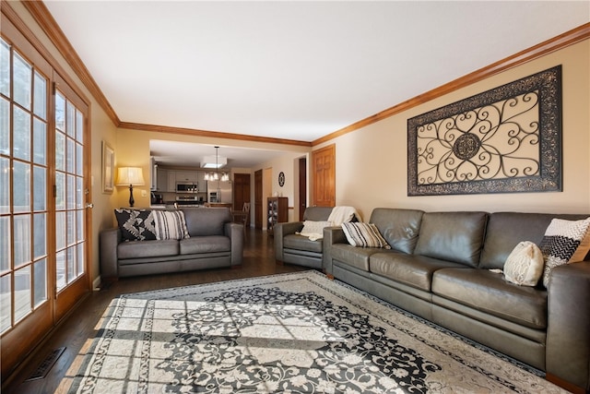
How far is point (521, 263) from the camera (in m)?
1.84
